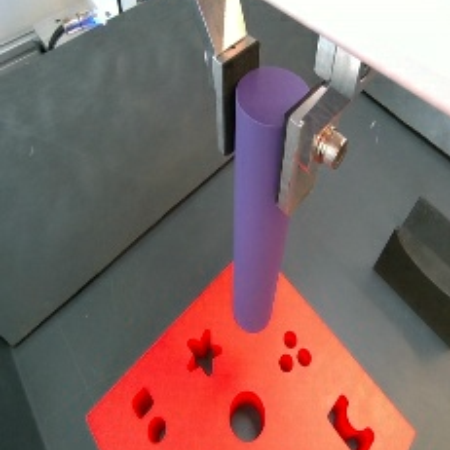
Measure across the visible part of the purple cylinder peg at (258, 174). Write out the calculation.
Actual size ≈ 15.9 cm
Edge pixels: (236, 320), (276, 66)
Apparent size = √((276 - 236)² + (320 - 66)²) = 257 px
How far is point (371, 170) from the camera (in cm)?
50.0
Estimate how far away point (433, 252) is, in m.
0.426
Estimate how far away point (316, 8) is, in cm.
7.6
